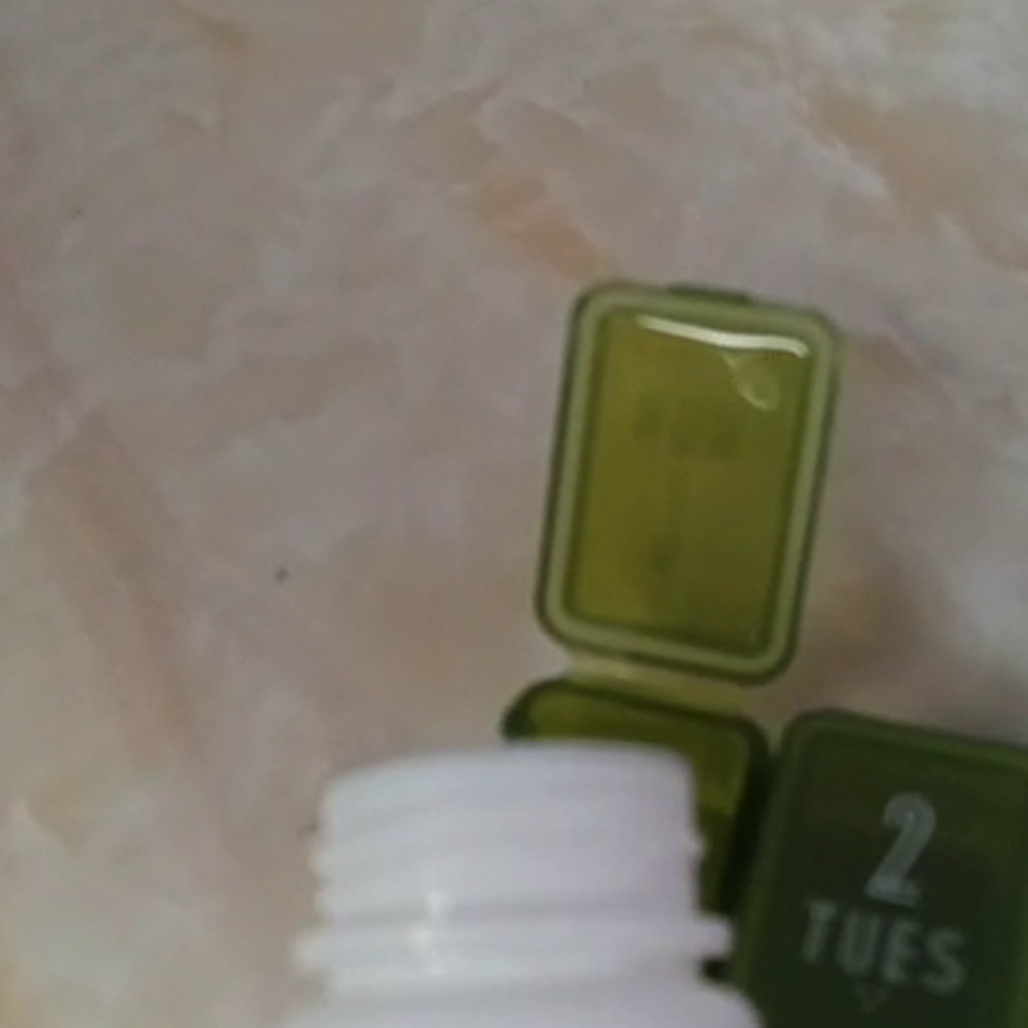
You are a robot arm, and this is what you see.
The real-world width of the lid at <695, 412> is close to 0.028 m.
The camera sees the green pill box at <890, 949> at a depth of 0.116 m.
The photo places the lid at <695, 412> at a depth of 0.140 m.
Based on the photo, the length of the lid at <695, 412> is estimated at 0.040 m.
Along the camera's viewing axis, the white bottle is 0.079 m out.
